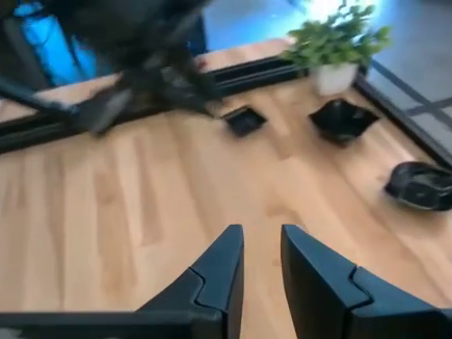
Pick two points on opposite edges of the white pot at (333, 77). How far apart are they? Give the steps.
Physical span ≈ 6.9 cm
Opposite edges: (314, 81), (354, 78)
Span in the image = sqrt((354 - 314)^2 + (81 - 78)^2) = 40 px
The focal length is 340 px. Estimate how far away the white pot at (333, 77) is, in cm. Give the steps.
Depth = focal length * physical span / span in the image = 340 * 6.9 / 40 = 58.6 cm
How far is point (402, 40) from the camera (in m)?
2.52
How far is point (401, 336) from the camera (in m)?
0.04
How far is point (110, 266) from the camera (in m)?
0.42
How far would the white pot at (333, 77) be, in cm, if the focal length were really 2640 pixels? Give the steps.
Depth = focal length * physical span / span in the image = 2640 * 6.9 / 40 = 455.4 cm
